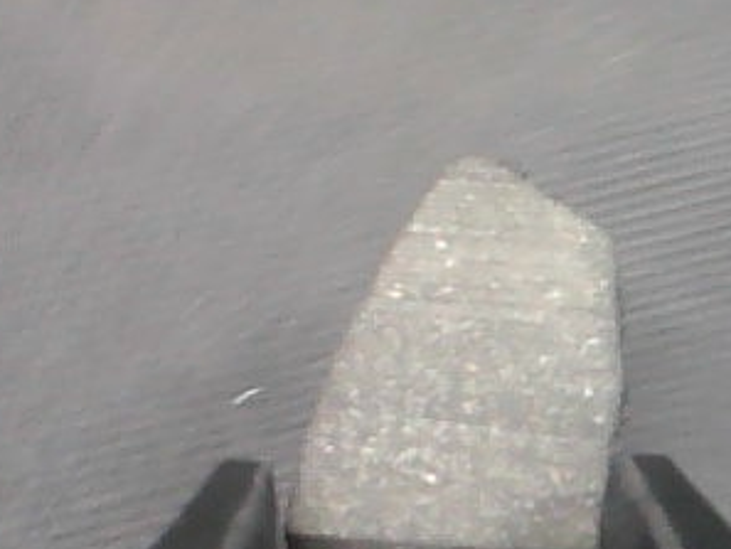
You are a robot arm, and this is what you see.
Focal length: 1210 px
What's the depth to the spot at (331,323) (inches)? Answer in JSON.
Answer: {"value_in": 8.1}
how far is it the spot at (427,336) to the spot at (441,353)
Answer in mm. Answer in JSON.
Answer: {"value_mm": 3}
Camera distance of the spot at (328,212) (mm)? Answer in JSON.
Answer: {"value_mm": 210}
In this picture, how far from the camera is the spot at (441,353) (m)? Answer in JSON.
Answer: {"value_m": 0.134}
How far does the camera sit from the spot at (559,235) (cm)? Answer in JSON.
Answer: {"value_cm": 14.5}
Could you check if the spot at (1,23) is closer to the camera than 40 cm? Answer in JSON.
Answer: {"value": true}
